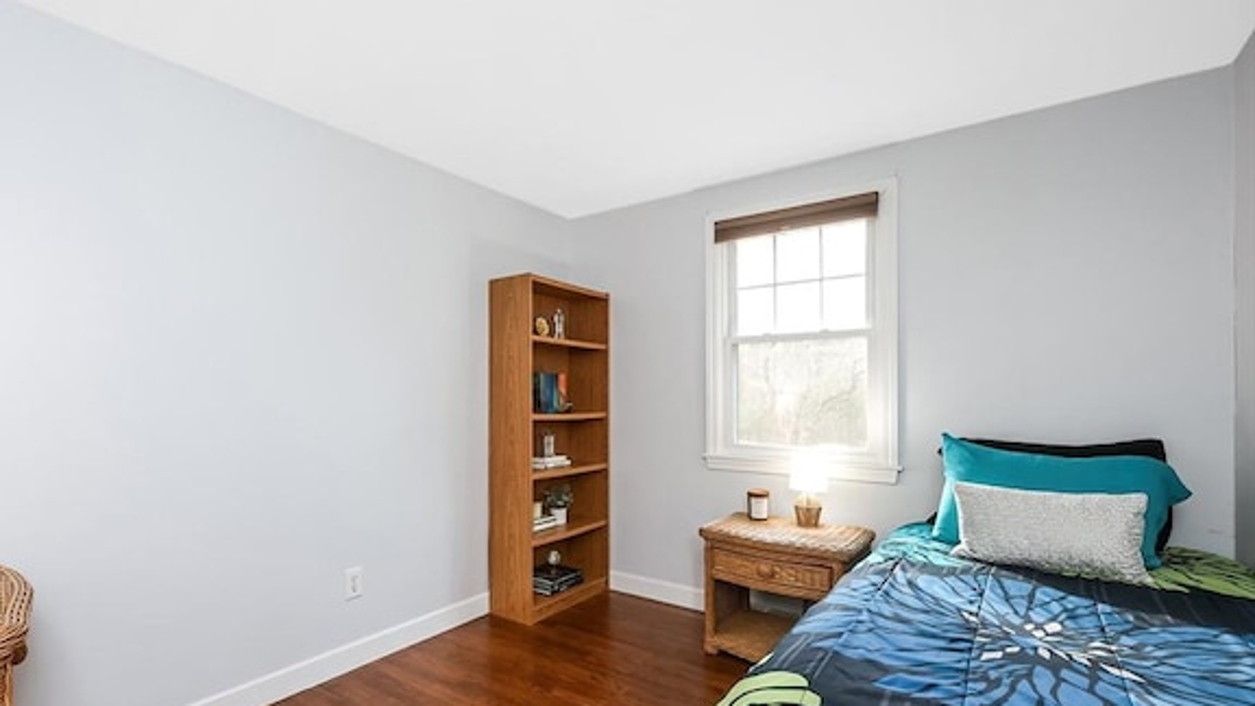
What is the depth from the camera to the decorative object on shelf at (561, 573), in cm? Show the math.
Opposite edges: (566, 563), (538, 595)
True size across the view ≈ 24.5 cm
Apparent size = sqrt((566 - 538)^2 + (595 - 563)^2) = 43 px
Focal length ≈ 590 px
Depth = focal length * true size / apparent size = 590 * 24.5 / 43 = 336.2 cm
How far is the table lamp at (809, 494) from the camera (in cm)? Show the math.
Opposite edges: (809, 449), (809, 528)
True size across the view ≈ 37.6 cm
Apparent size = 528 - 449 = 79 px
Depth = focal length * true size / apparent size = 590 * 37.6 / 79 = 280.8 cm
